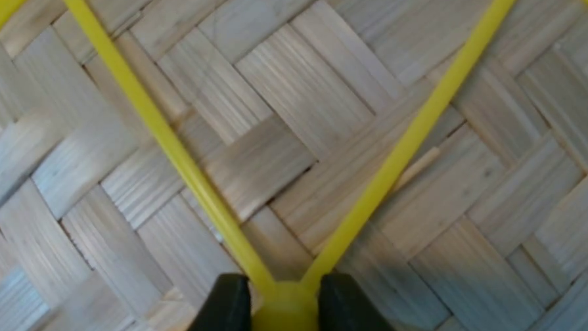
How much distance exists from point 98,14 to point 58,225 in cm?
5.5

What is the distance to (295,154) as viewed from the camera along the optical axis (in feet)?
0.478

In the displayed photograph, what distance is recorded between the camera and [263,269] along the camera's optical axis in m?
0.139

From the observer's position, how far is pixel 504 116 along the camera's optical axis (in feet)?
0.473

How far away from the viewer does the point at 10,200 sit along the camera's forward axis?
15.1 cm

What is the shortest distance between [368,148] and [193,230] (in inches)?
1.85

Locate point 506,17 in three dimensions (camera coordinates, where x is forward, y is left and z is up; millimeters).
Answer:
(146, -51, 36)

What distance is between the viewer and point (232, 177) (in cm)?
14.6

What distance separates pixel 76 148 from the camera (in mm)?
149

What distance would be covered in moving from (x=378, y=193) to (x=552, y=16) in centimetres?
6.0

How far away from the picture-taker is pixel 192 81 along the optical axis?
0.491 ft

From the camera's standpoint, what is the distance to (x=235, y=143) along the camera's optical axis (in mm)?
147

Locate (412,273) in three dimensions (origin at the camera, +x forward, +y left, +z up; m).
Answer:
(0.141, -0.028, -0.025)

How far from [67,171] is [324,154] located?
2.56 inches

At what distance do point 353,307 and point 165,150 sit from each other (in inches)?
2.68

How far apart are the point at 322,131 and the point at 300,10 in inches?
1.21

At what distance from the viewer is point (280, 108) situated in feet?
0.482

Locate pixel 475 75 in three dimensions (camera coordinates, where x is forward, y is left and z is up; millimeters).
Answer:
(145, -43, 22)
